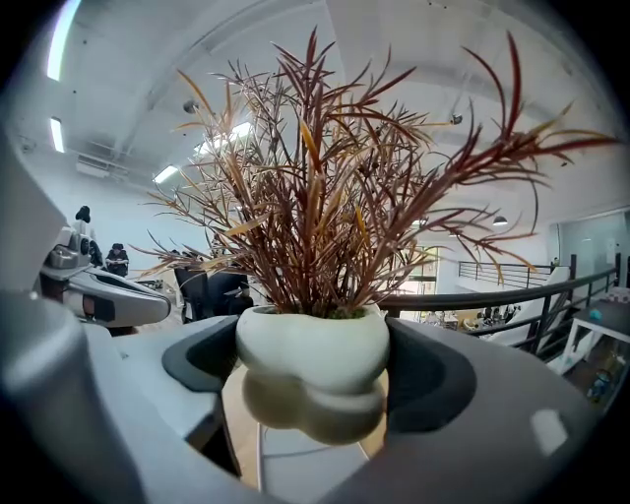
> Give me the range from the camera to the spot at pixel (242, 283). Round it. Tell me briefly.
It's roughly 1.6 m from the lens.
